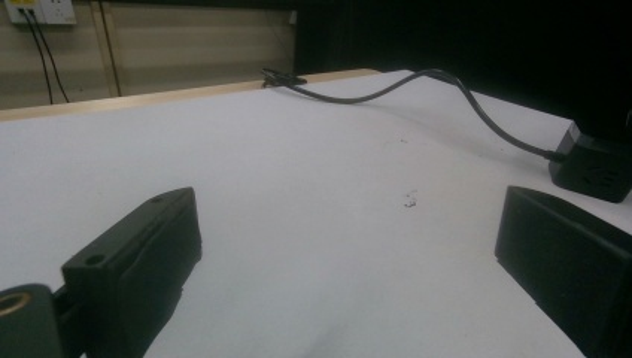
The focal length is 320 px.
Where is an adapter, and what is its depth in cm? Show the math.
Position in the image: (593, 172)
Edges: (583, 193), (603, 140)
Apparent size = sqrt((603 - 583)^2 + (193 - 140)^2) = 57 px
True size: about 5.2 cm
Depth = focal length * true size / apparent size = 320 * 5.2 / 57 = 29.2 cm
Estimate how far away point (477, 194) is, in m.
0.298
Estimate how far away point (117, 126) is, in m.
0.337
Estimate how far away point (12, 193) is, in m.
0.231
